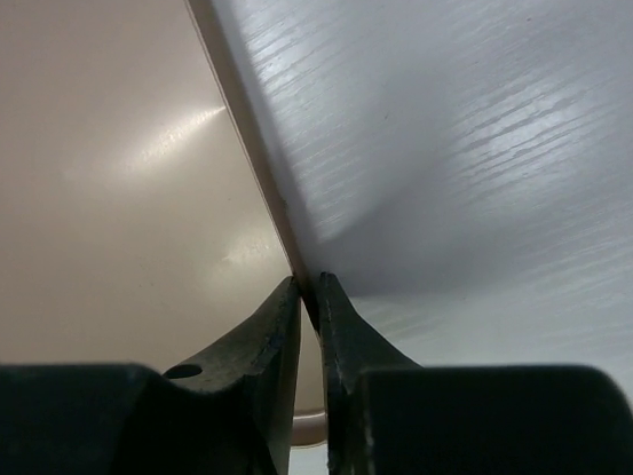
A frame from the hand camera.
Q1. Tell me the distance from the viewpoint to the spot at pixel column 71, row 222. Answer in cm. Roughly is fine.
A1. 16 cm

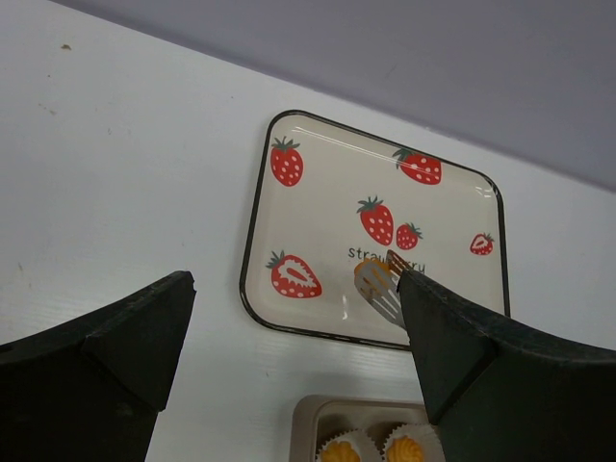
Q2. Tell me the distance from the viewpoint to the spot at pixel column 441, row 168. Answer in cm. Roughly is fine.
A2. 53 cm

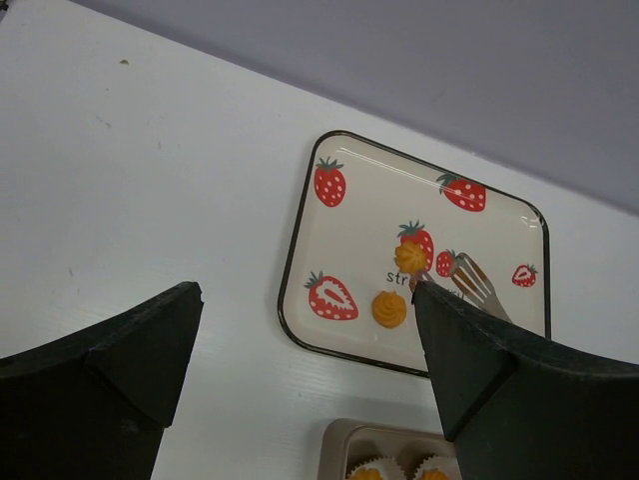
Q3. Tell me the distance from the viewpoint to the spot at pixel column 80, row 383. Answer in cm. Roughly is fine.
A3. 8 cm

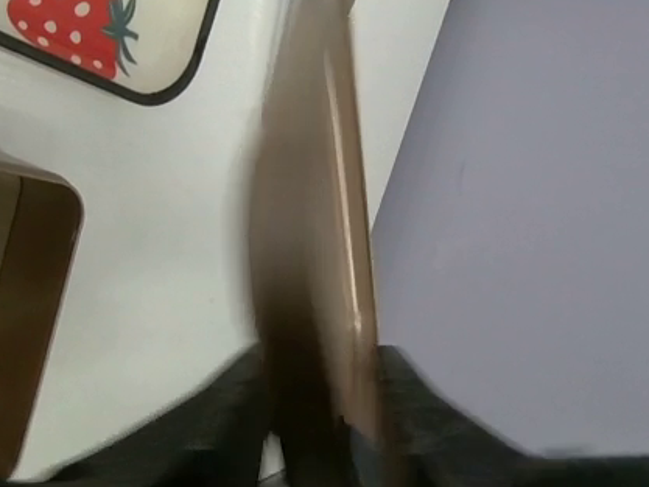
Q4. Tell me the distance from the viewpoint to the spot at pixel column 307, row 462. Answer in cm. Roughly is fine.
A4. 12 cm

